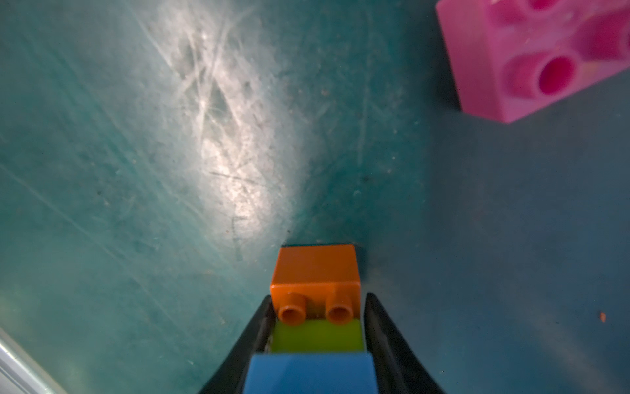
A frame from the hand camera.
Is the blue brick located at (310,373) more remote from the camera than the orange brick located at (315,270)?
no
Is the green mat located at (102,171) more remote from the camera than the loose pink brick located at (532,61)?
yes
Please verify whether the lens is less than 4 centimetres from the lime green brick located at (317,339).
no
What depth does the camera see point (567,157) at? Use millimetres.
Maybe 76 millimetres.
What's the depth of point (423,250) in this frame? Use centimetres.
Somewhere near 9.2 centimetres.
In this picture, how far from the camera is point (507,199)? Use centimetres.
8.3 centimetres from the camera.
